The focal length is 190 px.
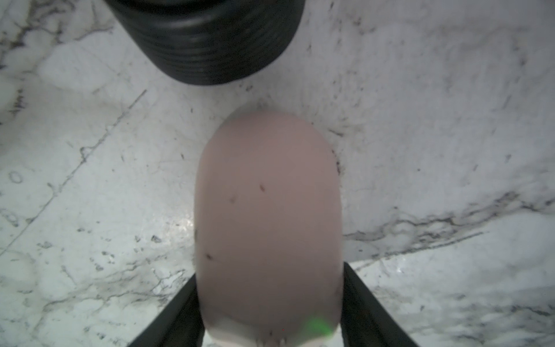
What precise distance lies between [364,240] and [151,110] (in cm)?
11.0

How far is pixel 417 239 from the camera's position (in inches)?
3.78

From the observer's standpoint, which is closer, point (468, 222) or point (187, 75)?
point (187, 75)

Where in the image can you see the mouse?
[267,210]

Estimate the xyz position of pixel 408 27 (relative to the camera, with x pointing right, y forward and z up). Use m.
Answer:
(0.050, 0.070, 0.048)

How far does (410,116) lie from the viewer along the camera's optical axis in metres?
0.079

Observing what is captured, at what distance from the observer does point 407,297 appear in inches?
4.21

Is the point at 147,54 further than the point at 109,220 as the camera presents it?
No

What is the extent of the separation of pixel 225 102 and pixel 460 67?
9.1 centimetres

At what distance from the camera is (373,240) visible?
3.78 inches

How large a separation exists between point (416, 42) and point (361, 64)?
0.020 metres

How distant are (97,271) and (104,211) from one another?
0.035m

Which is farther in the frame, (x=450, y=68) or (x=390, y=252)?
(x=390, y=252)

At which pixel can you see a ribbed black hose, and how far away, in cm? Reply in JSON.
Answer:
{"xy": [207, 38], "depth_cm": 5.2}

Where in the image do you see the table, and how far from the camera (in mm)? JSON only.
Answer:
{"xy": [90, 180], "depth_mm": 86}

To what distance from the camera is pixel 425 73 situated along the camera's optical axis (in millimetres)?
75

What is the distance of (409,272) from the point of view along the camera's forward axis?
0.335ft

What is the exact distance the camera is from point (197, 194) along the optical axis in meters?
0.071

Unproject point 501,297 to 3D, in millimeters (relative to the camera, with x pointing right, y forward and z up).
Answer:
(129, 108, -67)

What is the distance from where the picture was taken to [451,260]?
0.100 m
